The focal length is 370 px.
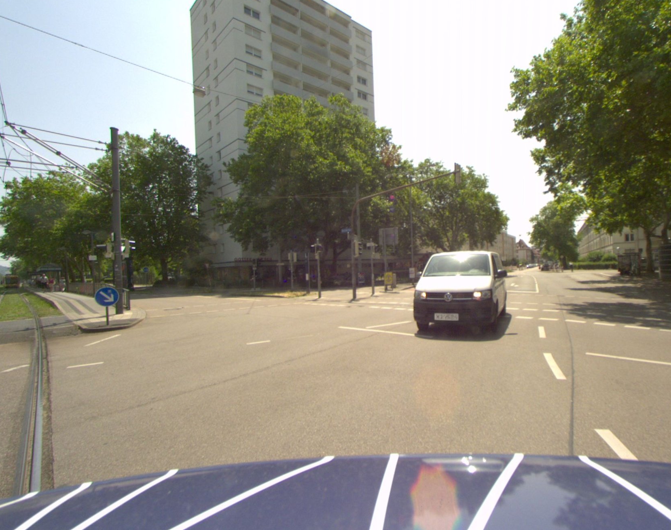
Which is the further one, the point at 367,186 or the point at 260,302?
the point at 367,186

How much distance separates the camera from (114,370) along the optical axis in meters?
7.47

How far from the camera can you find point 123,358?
27.7ft

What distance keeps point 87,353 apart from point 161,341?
4.86 ft

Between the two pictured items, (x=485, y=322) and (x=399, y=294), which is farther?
(x=399, y=294)

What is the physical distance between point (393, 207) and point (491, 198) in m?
18.8

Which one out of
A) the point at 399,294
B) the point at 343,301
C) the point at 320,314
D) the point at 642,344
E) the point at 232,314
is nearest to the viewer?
the point at 642,344

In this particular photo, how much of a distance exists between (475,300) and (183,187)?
5320 centimetres

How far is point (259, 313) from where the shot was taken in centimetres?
1563

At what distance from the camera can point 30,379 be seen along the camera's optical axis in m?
7.41

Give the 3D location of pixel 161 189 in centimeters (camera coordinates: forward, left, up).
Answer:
(5546, 2303, 1028)

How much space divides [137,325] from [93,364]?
214 inches

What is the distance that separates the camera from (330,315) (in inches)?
528

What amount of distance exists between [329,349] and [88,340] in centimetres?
736

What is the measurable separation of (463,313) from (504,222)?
166 ft

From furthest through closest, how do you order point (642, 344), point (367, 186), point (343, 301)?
point (367, 186), point (343, 301), point (642, 344)

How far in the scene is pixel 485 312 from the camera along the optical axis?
7740 mm

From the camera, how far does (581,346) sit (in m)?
6.72

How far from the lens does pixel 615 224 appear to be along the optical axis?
37095 mm

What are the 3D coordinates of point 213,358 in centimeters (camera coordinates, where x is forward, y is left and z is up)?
(778, 232, -187)

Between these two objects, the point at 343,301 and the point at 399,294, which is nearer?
the point at 343,301

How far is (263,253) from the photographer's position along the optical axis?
4565 centimetres

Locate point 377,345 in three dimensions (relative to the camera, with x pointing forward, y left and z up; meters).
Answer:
(7.83, -0.98, -1.73)
